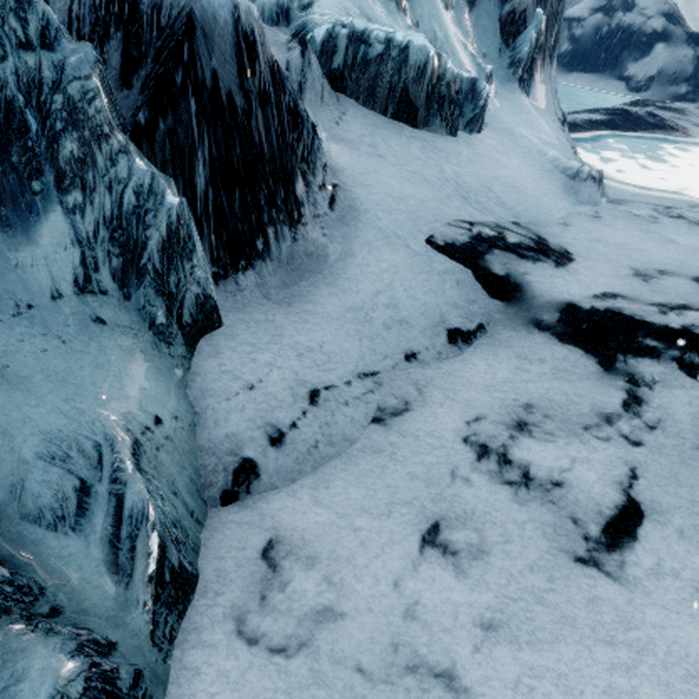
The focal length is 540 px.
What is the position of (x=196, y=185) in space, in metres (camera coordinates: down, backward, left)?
(-1.60, -5.34, 1.50)

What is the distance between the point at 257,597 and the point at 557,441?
3122mm

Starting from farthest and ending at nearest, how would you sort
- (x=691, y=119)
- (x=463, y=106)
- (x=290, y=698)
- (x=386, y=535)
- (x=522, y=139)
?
(x=691, y=119) → (x=522, y=139) → (x=463, y=106) → (x=386, y=535) → (x=290, y=698)

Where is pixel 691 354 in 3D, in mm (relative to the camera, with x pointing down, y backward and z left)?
(74, -6316, -4017)

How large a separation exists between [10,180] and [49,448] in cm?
210

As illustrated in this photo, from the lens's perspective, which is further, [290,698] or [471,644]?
[471,644]

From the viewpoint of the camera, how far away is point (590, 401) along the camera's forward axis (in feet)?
18.7

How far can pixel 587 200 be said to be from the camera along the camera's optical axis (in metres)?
11.8

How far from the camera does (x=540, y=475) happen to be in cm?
472

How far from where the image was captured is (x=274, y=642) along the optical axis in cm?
340

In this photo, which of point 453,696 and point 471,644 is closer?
point 453,696

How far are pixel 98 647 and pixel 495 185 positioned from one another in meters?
10.1

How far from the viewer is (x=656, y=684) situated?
3.38 meters

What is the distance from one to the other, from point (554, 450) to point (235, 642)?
325 cm

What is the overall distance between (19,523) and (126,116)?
397cm

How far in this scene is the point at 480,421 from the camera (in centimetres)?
531

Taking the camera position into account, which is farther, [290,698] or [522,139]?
[522,139]

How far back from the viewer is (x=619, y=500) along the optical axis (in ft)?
15.1

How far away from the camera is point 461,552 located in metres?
4.05

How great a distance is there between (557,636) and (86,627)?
9.76 ft

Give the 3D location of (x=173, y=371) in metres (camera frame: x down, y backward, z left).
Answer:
(0.19, -4.46, 1.47)

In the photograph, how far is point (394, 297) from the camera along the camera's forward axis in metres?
6.78

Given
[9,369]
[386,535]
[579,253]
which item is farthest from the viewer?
[579,253]
